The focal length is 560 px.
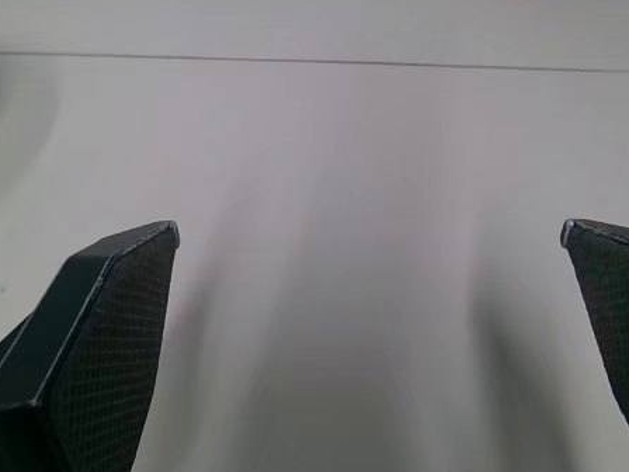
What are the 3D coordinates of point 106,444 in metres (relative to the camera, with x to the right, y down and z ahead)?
(-0.026, 0.026, 0.069)

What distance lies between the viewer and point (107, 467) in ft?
0.229

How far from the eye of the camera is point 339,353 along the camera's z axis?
0.495ft

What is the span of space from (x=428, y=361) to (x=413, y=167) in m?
0.076

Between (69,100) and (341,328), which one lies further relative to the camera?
(69,100)

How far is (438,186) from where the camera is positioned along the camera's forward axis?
0.191 m

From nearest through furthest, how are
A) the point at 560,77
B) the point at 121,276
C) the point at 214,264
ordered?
the point at 121,276, the point at 214,264, the point at 560,77

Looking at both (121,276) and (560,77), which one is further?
(560,77)

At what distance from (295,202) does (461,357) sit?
0.075 meters

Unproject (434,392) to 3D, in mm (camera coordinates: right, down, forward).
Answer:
(30, 39, 142)

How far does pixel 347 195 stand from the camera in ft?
0.626

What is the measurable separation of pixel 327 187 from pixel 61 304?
13.3 cm

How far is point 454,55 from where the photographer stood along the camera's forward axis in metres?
0.248

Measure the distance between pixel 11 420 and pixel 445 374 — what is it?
0.110 meters

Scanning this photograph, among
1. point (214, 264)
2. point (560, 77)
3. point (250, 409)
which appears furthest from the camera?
point (560, 77)

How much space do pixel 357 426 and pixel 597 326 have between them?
6.3 centimetres

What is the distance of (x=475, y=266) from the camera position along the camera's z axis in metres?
0.167

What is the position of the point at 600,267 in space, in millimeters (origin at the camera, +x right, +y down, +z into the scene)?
(48, 5, 95)

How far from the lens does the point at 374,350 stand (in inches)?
5.93

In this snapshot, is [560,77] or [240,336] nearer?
[240,336]

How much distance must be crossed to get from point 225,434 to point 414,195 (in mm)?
98

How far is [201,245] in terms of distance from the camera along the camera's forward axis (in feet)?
0.588

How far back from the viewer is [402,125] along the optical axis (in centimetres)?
21.5
